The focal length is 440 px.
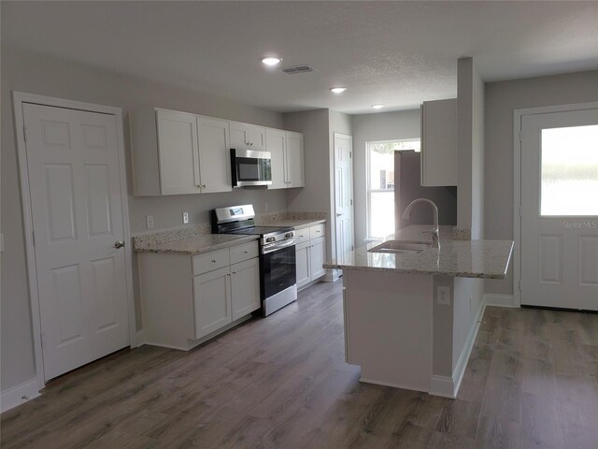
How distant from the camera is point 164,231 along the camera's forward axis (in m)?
4.25

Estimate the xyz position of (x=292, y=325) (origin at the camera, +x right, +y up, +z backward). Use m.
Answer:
(-0.06, -1.01, -4.39)

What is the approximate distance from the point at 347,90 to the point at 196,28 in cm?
236

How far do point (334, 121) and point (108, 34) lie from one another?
3757 millimetres

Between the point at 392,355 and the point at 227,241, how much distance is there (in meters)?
1.90

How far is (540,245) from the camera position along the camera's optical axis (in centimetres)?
464

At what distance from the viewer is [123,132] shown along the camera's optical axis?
12.5 ft

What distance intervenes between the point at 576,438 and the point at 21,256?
11.8 ft

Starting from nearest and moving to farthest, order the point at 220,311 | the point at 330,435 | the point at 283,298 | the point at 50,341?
1. the point at 330,435
2. the point at 50,341
3. the point at 220,311
4. the point at 283,298

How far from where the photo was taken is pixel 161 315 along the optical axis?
394 cm

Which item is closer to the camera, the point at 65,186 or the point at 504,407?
the point at 504,407

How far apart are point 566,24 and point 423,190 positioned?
7.10 ft

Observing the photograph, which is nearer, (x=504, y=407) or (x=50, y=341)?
(x=504, y=407)

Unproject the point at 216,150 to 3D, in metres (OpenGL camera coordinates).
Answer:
(-0.84, 0.76, -4.48)

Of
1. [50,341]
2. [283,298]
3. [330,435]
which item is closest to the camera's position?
[330,435]

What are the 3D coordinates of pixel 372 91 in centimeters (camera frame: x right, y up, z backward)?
(81, 147, -486)

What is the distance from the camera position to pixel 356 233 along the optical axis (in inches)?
273

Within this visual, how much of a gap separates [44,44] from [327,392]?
9.81 ft

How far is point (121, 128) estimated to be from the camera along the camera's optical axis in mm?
3779

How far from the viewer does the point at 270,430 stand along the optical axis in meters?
2.56

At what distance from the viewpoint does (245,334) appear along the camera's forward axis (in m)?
4.20

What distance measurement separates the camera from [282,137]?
5695 mm

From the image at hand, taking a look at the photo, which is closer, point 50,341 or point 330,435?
point 330,435
